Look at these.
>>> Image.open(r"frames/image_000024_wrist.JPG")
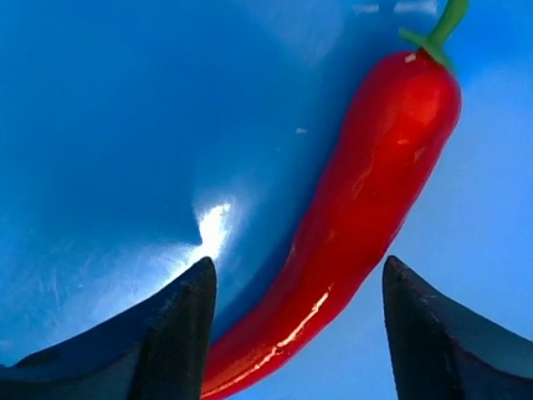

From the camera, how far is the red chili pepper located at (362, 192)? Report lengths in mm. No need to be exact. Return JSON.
{"answer_mm": 145}
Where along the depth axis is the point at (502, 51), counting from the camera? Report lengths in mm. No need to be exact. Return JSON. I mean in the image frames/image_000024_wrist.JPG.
{"answer_mm": 144}
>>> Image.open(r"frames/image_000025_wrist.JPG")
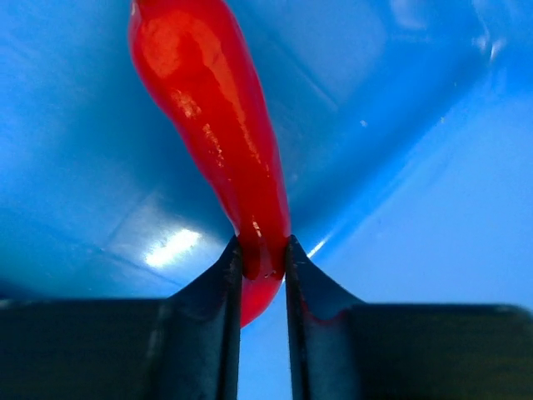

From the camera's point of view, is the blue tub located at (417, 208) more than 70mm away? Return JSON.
{"answer": true}
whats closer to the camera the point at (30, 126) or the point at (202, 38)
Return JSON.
{"answer": "point at (202, 38)"}
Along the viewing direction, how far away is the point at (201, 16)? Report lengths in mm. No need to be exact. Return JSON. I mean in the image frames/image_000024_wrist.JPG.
{"answer_mm": 135}
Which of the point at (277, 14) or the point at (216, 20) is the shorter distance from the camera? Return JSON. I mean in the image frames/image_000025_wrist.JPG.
{"answer": "point at (216, 20)"}
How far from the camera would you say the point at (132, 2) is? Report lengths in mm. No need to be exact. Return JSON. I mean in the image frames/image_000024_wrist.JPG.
{"answer_mm": 129}
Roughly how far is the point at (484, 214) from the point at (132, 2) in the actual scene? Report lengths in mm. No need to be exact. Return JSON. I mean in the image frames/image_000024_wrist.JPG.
{"answer_mm": 151}
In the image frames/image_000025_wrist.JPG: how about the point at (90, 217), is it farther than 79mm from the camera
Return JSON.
{"answer": true}
